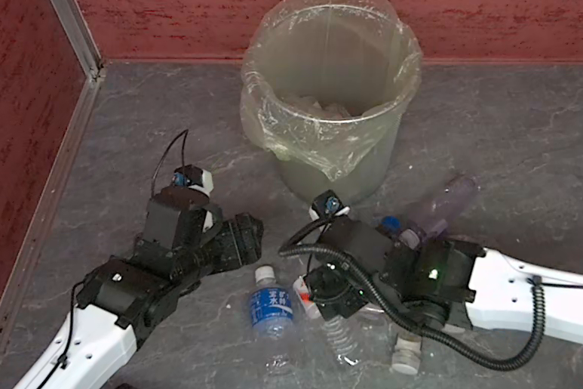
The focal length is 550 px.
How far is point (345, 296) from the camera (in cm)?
68.0
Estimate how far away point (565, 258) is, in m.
0.956
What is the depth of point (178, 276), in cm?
62.6
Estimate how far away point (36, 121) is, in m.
1.064
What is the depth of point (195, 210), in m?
0.618
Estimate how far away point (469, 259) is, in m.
0.535
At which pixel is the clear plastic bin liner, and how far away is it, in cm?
(326, 66), 102.4 cm
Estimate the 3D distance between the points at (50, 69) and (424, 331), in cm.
93.8
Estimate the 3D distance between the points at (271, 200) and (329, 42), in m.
0.316
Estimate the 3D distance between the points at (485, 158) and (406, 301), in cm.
58.7
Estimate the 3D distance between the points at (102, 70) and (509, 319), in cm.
106.2
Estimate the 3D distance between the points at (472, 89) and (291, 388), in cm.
70.5
